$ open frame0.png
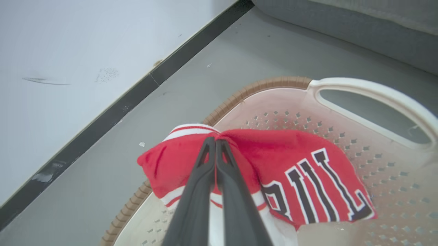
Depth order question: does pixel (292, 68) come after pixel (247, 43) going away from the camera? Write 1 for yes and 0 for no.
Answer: 0
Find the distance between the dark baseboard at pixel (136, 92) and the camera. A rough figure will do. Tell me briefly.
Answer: It's 41cm away.
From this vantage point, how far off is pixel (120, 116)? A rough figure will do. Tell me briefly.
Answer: Pixel (120, 116) sits about 42cm away.
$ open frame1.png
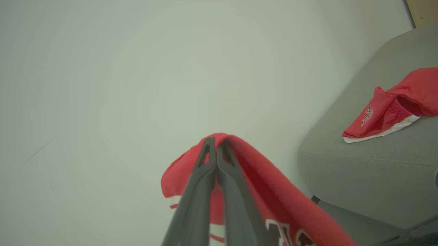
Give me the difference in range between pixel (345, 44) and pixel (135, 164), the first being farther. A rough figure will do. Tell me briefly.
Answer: Estimated 39cm.
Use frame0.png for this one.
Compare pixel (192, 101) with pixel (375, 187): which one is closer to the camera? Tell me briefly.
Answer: Pixel (375, 187) is closer to the camera.
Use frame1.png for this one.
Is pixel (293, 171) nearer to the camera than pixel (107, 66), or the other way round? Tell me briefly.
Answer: pixel (107, 66)
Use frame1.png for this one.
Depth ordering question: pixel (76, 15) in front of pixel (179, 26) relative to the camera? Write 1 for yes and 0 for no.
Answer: 1
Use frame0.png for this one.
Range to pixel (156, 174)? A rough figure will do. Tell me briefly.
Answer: Somewhere near 12cm.
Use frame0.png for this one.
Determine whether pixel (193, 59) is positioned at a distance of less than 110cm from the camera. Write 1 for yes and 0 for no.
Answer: 1
